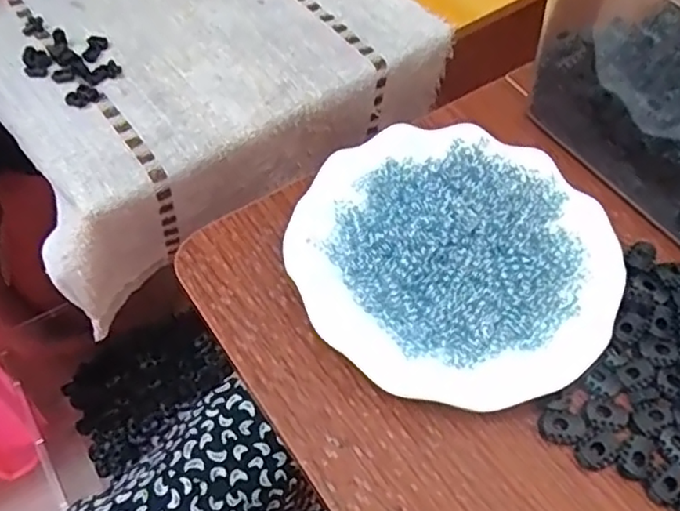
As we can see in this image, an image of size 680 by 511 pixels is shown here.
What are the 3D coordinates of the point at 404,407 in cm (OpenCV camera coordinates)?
(3.5, 8.1, 33.1)

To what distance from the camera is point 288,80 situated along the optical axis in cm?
48.7

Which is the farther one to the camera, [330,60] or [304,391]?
[330,60]

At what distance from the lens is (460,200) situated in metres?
0.35

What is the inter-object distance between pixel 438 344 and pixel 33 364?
630 millimetres

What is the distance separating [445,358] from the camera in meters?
0.33

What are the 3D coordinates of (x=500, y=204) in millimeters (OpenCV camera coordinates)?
(92, -29, 354)

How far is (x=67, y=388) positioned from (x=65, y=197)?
488 millimetres

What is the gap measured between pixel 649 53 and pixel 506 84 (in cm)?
9.7

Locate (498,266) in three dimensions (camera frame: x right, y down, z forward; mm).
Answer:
(88, 6, 342)

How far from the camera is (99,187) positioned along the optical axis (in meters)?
0.42

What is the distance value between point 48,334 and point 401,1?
56.7cm

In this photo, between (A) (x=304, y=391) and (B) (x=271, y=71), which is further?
(B) (x=271, y=71)

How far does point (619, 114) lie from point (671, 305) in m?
0.12

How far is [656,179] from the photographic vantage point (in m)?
0.38

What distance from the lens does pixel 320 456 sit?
31.7 cm

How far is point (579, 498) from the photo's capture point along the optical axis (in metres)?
0.31

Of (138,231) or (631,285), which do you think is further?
(138,231)

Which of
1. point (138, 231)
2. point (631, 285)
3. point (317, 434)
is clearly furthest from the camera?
point (138, 231)

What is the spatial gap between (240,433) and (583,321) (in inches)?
9.10

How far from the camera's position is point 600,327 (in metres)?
0.34

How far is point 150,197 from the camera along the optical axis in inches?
17.16

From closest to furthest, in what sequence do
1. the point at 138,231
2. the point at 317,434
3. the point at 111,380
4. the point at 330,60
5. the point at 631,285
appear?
the point at 317,434 → the point at 631,285 → the point at 138,231 → the point at 330,60 → the point at 111,380
